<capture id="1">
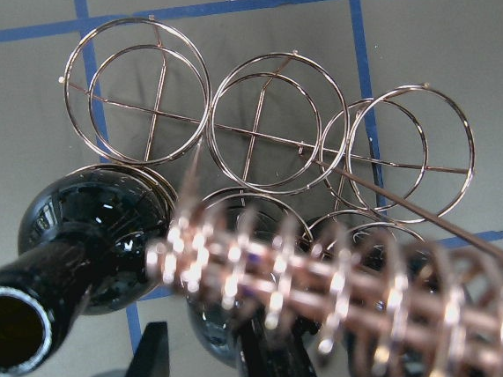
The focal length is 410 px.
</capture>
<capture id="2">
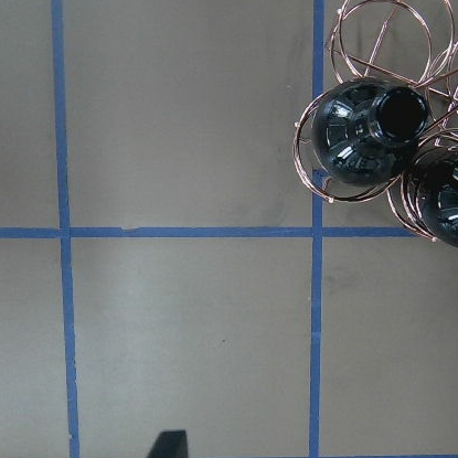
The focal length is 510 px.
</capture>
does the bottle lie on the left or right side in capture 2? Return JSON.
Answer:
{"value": "right"}
